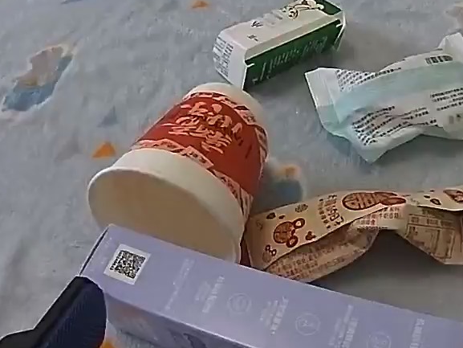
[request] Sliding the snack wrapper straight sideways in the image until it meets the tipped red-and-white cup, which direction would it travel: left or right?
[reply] left
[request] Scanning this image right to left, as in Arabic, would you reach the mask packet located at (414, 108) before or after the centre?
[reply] before
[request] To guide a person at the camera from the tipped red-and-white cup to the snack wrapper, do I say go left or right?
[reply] right
